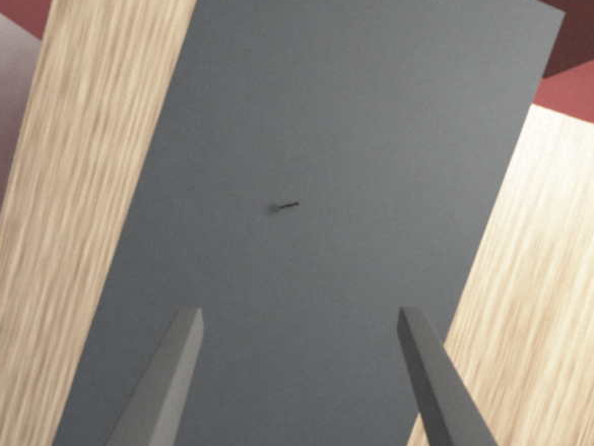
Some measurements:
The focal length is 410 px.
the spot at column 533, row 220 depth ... 0.413 m
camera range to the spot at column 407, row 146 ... 0.395 m
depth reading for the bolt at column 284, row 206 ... 0.384 m
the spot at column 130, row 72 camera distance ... 0.369 m
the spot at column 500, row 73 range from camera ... 0.398 m
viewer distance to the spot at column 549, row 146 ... 0.409 m
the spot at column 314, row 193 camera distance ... 0.391 m
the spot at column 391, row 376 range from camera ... 0.412 m
